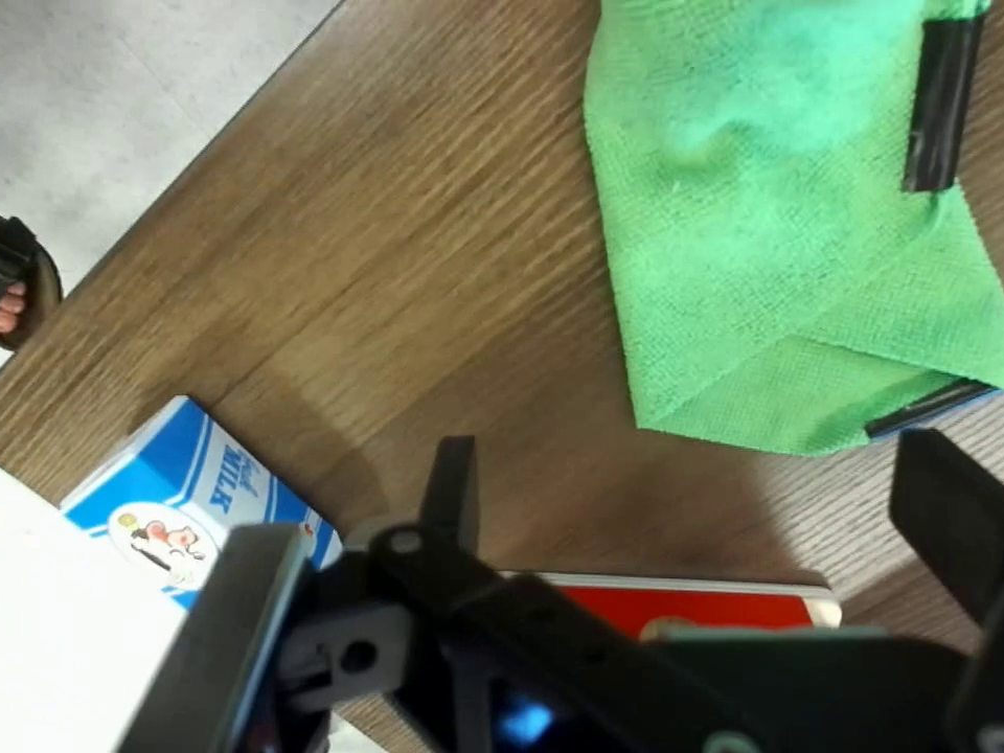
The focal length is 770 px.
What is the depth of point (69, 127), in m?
0.929
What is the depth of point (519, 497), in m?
0.298
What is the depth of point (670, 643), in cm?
9.5
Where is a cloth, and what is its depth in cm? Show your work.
Pixel: (812, 301)
Opposite edges: (607, 241), (961, 192)
Size in pixels = √((961 − 607)² + (241 − 192)²) = 357 px
Real size ≈ 10.9 cm
Depth = focal length × real size ÷ size in pixels = 770 × 10.9 ÷ 357 = 23.5 cm
